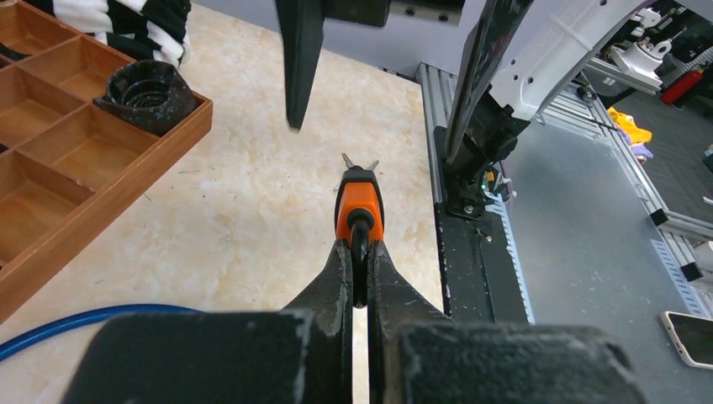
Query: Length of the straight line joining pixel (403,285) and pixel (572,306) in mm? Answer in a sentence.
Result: I get 521mm.
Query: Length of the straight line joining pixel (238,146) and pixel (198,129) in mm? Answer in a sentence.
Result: I get 55mm.
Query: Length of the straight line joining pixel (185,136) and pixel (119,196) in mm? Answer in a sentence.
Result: I get 102mm.
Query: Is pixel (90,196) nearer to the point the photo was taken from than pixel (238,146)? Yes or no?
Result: yes
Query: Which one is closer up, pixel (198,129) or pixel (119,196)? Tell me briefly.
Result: Should be pixel (119,196).
